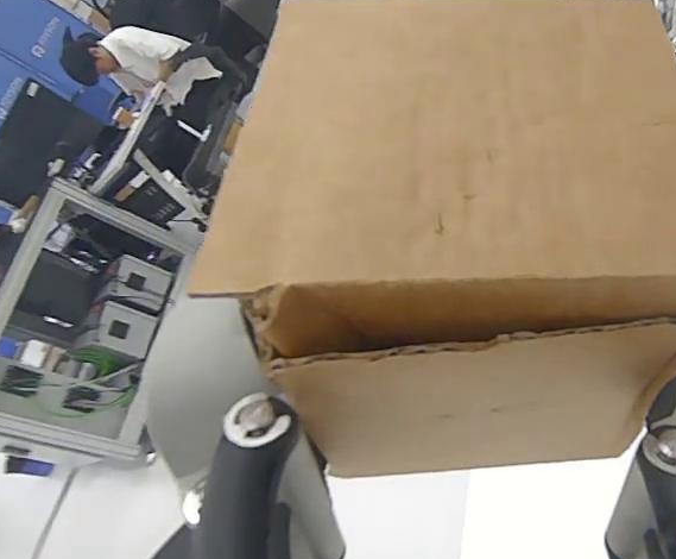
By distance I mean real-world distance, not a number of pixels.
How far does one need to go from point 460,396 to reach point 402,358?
0.019 m

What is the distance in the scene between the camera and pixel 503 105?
0.102m

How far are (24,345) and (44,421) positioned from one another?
36.27 inches

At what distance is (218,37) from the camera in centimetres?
437.7

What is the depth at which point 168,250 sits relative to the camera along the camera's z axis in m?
3.495

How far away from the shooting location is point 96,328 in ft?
10.302

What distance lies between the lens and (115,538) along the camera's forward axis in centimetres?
305.8

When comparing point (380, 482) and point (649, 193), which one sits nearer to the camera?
point (649, 193)

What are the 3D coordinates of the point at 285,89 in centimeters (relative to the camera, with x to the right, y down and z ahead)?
(-1.0, -3.6, 11.5)

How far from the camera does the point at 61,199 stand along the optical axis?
10.303 ft

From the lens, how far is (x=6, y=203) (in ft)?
11.172

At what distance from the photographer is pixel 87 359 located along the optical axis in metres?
3.250

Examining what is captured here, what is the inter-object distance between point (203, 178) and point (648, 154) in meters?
3.234

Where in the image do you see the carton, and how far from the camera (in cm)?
[465,195], 9.0 cm

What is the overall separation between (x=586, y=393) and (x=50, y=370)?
334.6 cm

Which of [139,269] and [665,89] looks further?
[139,269]

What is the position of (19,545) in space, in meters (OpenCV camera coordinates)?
(-2.161, 1.812, 4.232)
